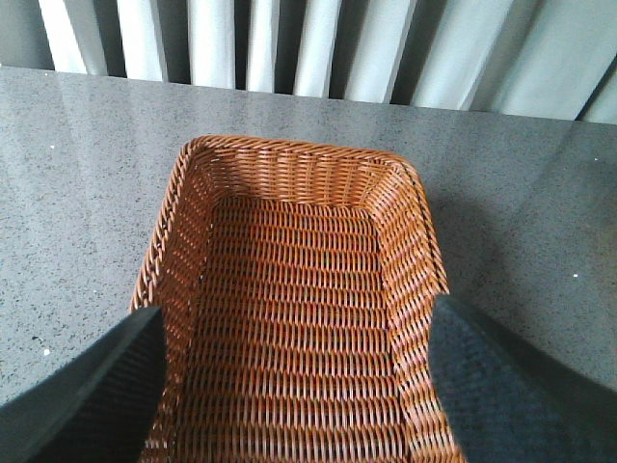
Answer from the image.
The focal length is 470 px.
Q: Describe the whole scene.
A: An empty woven container sits on a dark grey speckled surface. White slats with dark gaps run along the back, and two blurry dark gripper fingers reach in from the lower left and right.
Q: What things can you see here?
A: A woven brown basket, a dark speckled surface, white slats behind it, and two blurry dark gripper fingers.
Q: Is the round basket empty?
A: The basket is rectangular rather than round, and it is empty.
Q: Which one's further back, the spot at <561, 207> or the spot at <487, 406>?
A: the spot at <561, 207>
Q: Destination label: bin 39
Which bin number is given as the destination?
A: The destination is bin 39.
